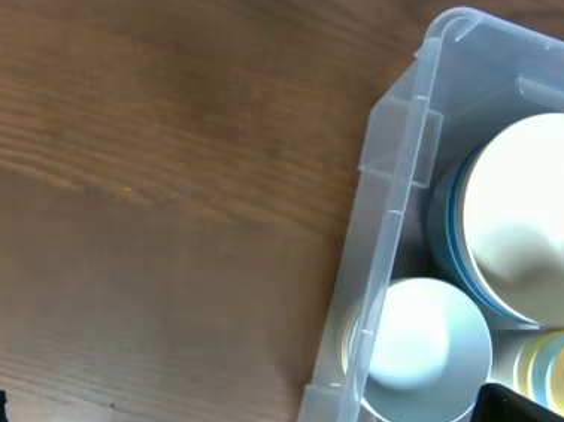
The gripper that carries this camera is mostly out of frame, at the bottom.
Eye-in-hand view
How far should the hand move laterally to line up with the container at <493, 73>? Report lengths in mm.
214 millimeters to the right.
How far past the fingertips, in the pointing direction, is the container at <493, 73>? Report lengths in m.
0.338 meters.
